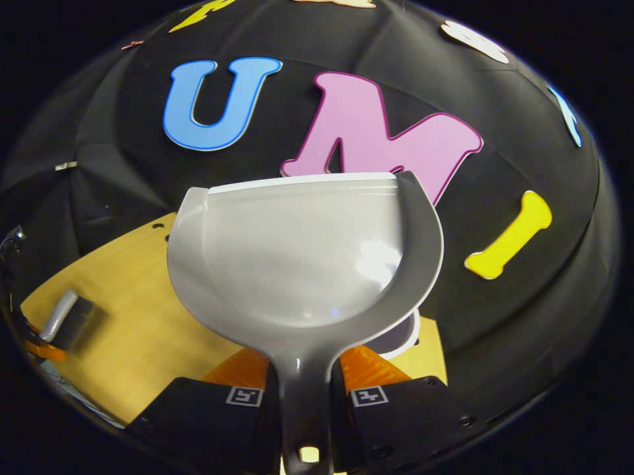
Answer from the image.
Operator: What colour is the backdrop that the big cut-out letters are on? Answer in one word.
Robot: Black
Operator: Please estimate how far the surface at (x=306, y=127) lies from the dustpan at (x=301, y=257). (Unit: inches) A rough figure will do.
Robot: ~14 inches.
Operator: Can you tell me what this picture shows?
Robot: A wide-angle view from a gripper shows a grey dustpan held up in front of a dark backdrop decorated with colourful cut-out letters, with a light wood-coloured surface below.
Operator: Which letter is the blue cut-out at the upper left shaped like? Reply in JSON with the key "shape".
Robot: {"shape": "U"}
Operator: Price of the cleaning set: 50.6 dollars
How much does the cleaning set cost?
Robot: 50.6 dollars
